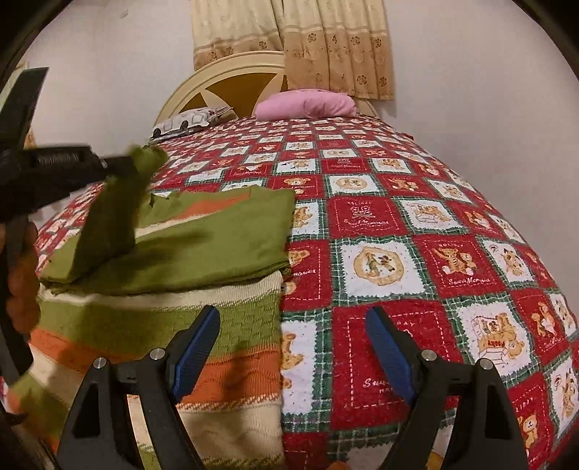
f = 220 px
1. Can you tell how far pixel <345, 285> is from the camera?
18.2 cm
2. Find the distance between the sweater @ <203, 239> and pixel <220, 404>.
18.4 cm
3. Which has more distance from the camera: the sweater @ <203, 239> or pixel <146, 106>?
pixel <146, 106>
